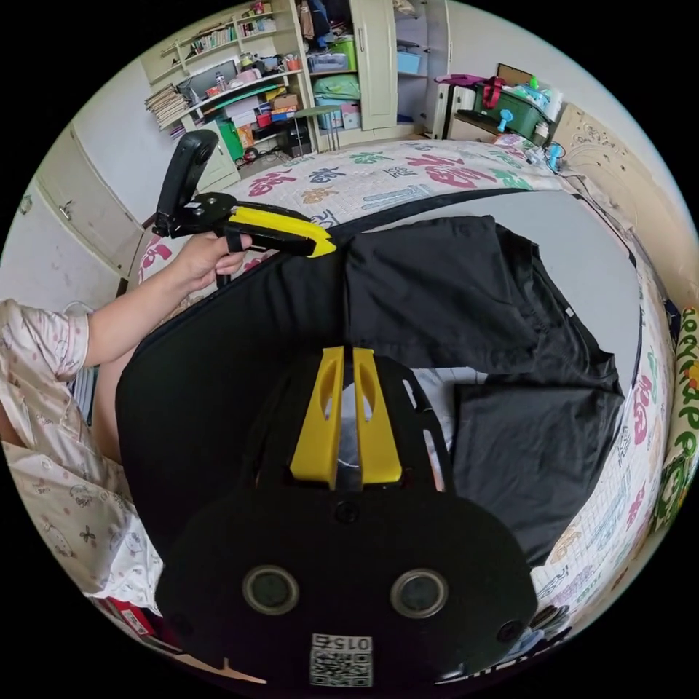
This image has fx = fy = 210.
### How do point <279, 343> and point <248, 195> compare, which is closer to the camera?
Point <279, 343>

### How do point <378, 239> and point <478, 499> compare, which is closer to the camera?
Point <478, 499>

### How do point <211, 333> and point <180, 397> compare, which is closer to the camera?
Point <180, 397>

### depth of point <228, 337>
Roughly is fine.
Roughly 34 cm

